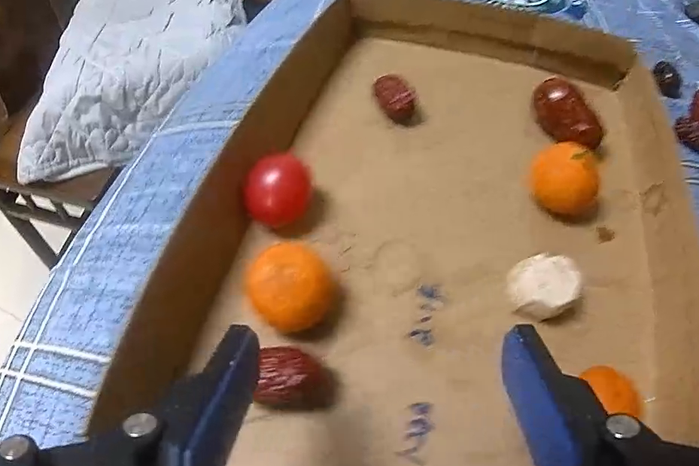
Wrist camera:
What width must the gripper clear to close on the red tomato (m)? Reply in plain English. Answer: A gripper closing on the red tomato needs an opening of about 0.028m.
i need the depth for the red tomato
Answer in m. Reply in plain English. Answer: The estimated depth of the red tomato from the camera is 0.187m.
